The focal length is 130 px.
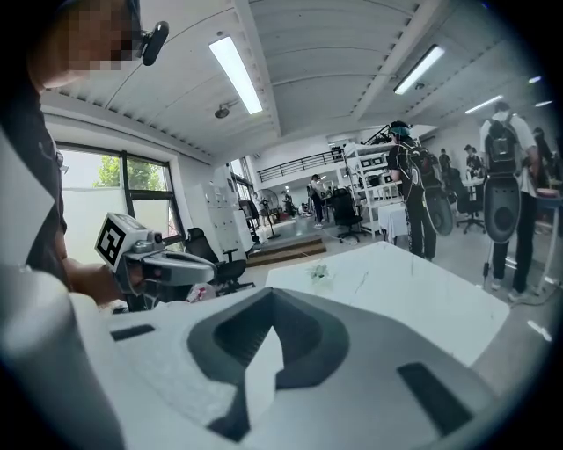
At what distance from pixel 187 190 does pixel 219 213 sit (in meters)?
0.71

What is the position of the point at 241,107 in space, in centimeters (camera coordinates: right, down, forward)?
(-55.8, -191.2, 173.8)

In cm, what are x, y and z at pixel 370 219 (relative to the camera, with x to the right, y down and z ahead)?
(195.1, -8.4, 237.2)

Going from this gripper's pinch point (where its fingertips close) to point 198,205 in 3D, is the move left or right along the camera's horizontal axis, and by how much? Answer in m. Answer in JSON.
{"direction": "left", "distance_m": 1.304}

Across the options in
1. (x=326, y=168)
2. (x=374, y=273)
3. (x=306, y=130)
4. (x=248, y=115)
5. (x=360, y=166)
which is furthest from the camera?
(x=326, y=168)

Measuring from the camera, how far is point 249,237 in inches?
135.11

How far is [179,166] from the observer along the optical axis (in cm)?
203.4

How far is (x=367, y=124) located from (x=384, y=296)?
4038 millimetres

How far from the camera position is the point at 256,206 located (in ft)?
15.80

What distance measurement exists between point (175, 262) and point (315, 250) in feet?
8.55

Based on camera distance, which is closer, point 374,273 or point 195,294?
point 374,273

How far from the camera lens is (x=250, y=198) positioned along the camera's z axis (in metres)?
4.63

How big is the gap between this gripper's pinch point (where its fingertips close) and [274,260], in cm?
273.2

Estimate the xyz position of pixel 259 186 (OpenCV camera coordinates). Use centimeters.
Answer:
(-51.1, -121.1, 426.7)

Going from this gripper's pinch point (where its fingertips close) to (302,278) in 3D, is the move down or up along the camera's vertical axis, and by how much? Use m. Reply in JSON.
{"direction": "down", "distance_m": 0.201}

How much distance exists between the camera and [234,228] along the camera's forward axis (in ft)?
9.31

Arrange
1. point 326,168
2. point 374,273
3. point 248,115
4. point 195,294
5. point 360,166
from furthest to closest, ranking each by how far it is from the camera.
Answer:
point 326,168 > point 360,166 > point 248,115 > point 195,294 > point 374,273

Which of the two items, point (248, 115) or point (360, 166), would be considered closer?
point (248, 115)

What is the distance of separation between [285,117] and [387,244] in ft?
9.59

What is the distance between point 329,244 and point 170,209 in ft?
10.84

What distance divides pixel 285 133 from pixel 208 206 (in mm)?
2428

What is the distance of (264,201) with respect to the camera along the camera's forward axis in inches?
150.30

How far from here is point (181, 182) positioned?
205.1 centimetres

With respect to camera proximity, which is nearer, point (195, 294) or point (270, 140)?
point (195, 294)

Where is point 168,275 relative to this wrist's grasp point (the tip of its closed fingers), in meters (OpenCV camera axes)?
(-0.138, 0.018, 0.037)

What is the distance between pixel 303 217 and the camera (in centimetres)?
442.1

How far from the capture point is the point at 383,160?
2236 millimetres
